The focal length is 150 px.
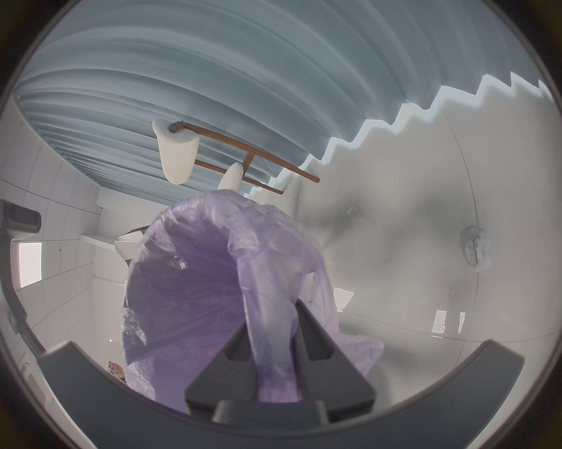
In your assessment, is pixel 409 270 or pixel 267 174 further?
pixel 267 174

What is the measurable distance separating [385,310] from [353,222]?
0.33 metres

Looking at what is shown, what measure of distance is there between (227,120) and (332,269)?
2.690ft

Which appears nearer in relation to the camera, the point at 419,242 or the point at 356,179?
the point at 419,242

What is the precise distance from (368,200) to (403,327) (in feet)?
1.43

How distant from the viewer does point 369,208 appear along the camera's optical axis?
1.648 feet

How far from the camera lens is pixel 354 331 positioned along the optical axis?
0.43m

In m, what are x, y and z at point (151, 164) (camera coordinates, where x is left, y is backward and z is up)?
(1.292, -1.168, 0.609)

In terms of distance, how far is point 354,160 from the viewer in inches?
23.44

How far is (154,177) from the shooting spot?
1.43m

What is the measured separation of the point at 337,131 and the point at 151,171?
1827 millimetres

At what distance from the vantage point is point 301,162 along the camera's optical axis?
2.911 feet

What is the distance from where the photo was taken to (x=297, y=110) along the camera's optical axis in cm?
58.1

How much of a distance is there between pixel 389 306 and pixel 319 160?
727 mm

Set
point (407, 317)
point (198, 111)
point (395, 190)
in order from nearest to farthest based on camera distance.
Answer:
point (407, 317) < point (395, 190) < point (198, 111)

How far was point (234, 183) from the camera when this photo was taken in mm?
526

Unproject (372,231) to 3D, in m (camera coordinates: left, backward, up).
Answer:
(-0.321, -0.478, -0.023)

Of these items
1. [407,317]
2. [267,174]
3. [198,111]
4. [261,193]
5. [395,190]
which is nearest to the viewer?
[407,317]

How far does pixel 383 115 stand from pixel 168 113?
97.2 cm

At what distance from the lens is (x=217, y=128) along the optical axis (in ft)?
2.14

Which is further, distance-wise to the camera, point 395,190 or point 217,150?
point 217,150

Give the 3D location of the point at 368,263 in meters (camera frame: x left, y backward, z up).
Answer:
(-0.300, -0.468, -0.131)

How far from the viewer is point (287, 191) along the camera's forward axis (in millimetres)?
1003
